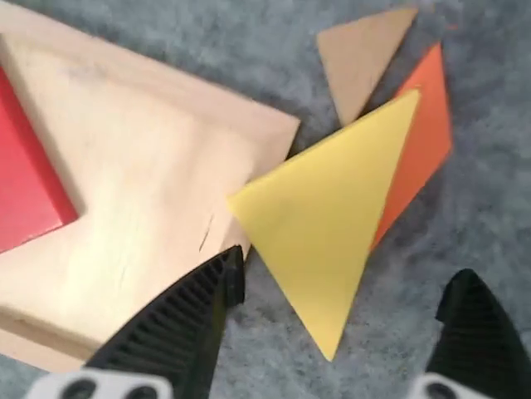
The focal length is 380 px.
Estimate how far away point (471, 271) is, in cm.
11.2
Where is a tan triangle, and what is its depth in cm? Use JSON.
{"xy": [358, 49], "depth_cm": 12.3}
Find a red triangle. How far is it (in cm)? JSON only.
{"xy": [428, 145], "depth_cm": 12.6}
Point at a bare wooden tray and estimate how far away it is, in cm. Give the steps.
Pixel: (150, 145)
Endpoints: (29, 363), (150, 60)
Apparent size = √((150 − 29)² + (363 − 60)²) = 326 px
True size ≈ 12.1 cm
Depth = focal length × true size / apparent size = 380 × 12.1 / 326 = 14.1 cm
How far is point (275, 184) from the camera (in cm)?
12.3
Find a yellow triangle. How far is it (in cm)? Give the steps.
Pixel: (309, 215)
Endpoints: (248, 184), (377, 226)
Apparent size = √((377 − 248)² + (226 − 184)²) = 136 px
True size ≈ 4.4 cm
Depth = focal length × true size / apparent size = 380 × 4.4 / 136 = 12.3 cm
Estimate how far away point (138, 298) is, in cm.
14.8
